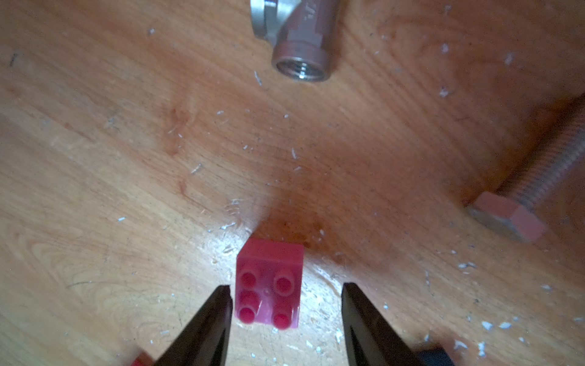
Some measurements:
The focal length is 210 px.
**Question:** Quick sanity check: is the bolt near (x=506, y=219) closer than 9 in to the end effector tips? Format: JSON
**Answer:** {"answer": true}

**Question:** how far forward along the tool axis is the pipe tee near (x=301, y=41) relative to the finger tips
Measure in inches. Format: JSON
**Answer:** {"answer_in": 1.2}

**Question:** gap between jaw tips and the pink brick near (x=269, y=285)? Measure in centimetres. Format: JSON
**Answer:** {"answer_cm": 1.1}

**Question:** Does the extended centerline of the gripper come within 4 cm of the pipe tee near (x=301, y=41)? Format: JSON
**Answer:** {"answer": false}

